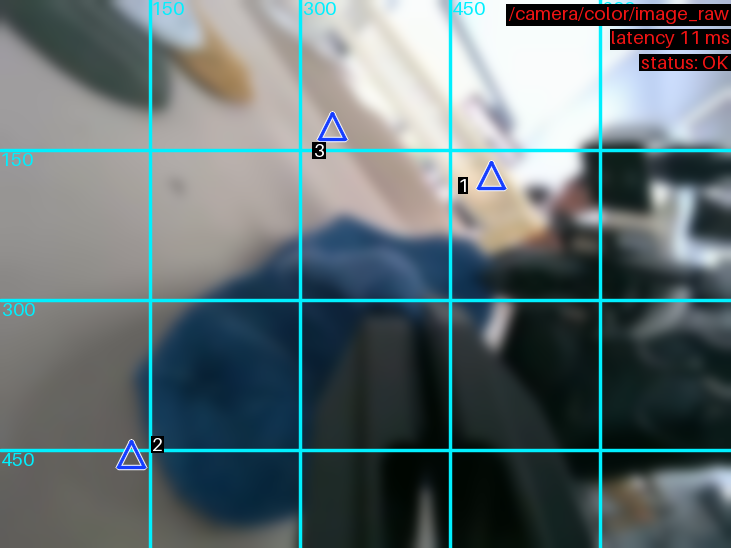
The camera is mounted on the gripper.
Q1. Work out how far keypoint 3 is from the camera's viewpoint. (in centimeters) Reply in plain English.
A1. Roughly 42.7 cm from the viewpoint.

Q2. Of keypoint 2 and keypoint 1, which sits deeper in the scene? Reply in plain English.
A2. Keypoint 1 is farther.

